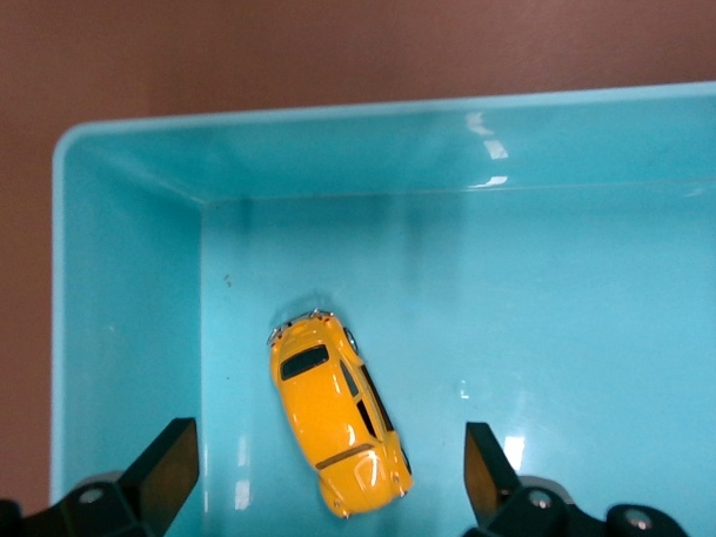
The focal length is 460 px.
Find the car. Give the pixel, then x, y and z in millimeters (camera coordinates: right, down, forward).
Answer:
(340,416), at (-9, 72, 222)

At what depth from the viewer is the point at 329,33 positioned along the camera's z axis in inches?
10.48

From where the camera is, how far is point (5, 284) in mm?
287

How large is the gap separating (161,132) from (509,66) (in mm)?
188

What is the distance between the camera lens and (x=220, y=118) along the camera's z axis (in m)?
0.174

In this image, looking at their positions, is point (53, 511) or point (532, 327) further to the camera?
point (532, 327)

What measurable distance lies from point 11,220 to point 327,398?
0.235 m

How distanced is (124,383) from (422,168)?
0.551 ft

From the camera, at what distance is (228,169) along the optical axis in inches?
8.75

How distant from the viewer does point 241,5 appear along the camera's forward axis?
0.274 m

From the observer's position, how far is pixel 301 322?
0.243m

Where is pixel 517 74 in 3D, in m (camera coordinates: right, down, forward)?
(0.090, -0.109, 0.251)

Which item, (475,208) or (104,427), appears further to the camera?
(475,208)

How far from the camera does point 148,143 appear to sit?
0.612 ft

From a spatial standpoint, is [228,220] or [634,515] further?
[228,220]

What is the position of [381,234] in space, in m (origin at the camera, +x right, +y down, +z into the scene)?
(0.013, -0.019, 0.256)

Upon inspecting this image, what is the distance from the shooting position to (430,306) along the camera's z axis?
0.251 m

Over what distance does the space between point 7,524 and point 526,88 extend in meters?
0.275
